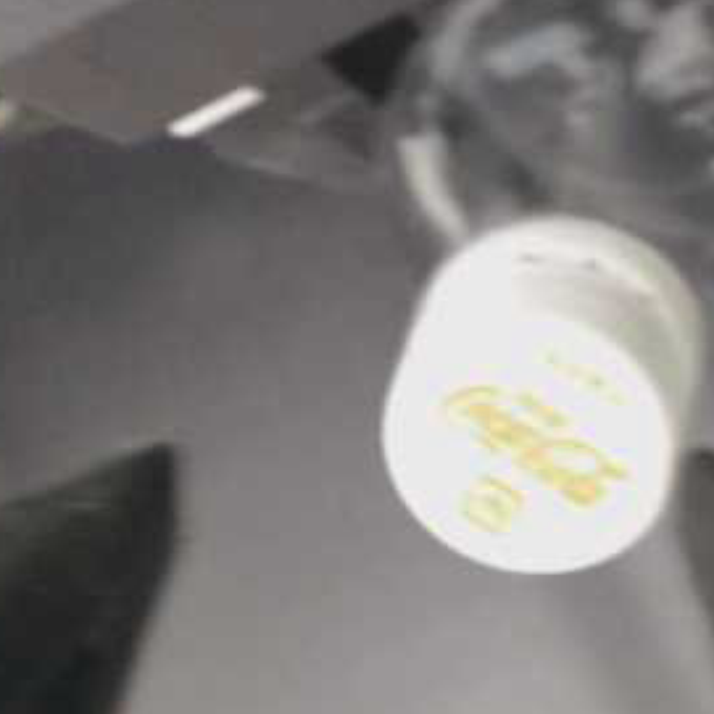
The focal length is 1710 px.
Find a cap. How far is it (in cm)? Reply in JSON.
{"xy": [546, 393], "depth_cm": 16.9}
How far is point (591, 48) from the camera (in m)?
0.22
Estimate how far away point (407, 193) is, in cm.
23.9
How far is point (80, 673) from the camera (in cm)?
12.9
